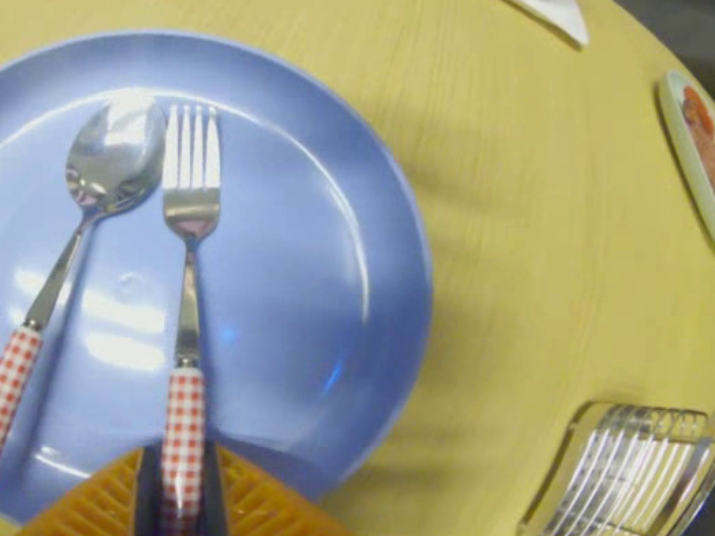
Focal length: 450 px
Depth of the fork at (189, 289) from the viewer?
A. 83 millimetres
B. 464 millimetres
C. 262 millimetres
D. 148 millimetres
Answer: D
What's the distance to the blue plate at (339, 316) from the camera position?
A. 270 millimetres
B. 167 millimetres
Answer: B
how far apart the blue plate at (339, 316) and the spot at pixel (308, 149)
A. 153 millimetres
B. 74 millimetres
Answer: B
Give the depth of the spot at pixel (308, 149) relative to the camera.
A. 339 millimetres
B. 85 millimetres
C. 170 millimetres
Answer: C
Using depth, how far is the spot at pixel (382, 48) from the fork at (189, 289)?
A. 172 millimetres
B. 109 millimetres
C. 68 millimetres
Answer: A
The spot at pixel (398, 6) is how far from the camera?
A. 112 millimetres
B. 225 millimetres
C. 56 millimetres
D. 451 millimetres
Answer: B
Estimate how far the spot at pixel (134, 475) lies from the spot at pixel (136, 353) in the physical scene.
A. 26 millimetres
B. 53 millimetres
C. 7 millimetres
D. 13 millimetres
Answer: B
